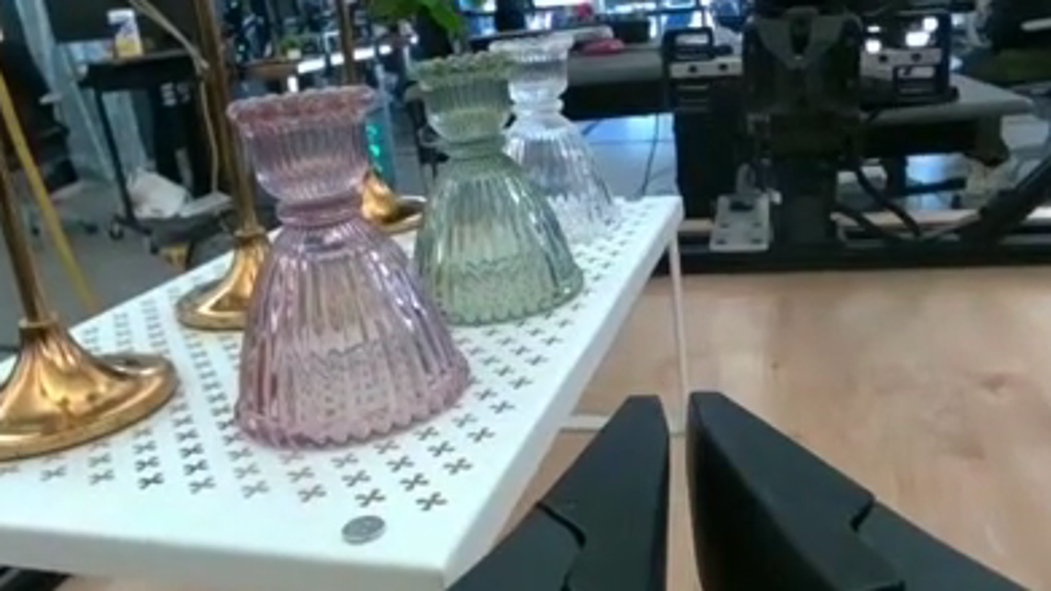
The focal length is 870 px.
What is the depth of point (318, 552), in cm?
18.8
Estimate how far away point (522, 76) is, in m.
0.39
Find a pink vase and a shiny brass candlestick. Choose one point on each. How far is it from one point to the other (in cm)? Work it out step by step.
Pink vase: at (353, 361), depth ≈ 23.4 cm
Shiny brass candlestick: at (73, 396), depth ≈ 25.3 cm
Difference across the image ≈ 8.8 cm
Depth difference = 25.3 - 23.4 = 1.9 cm
Straight-line distance = sqrt(difference across the image^2 + depth difference^2) = sqrt(8.8^2 + 1.9^2) = 9.0 cm
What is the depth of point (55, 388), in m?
0.25
